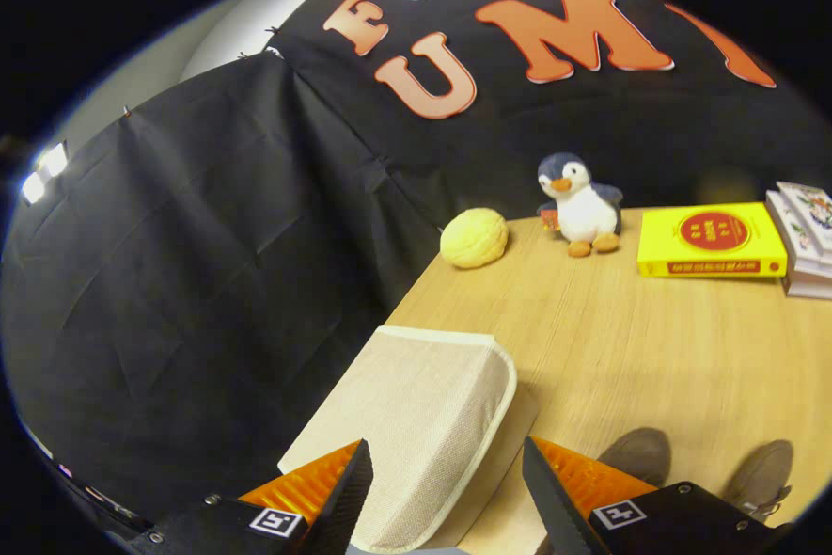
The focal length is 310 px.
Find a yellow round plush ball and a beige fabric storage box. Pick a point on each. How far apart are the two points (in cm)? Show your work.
Yellow round plush ball: at (474, 238), depth: about 65.1 cm
Beige fabric storage box: at (414, 424), depth: about 25.4 cm
Offset in the image plane: about 32.1 cm
Depth offset = 65.1 - 25.4 = 39.7 cm
Straight-line distance = sqrt(offset in the image plane^2 + depth offset^2) = sqrt(32.1^2 + 39.7^2) = 51.1 cm
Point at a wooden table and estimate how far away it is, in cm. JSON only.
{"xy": [677, 354], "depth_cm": 32.2}
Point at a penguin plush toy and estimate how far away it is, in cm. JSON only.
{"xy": [581, 205], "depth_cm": 51.5}
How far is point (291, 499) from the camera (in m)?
0.082
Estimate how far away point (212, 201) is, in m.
0.695
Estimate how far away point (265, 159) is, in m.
0.783
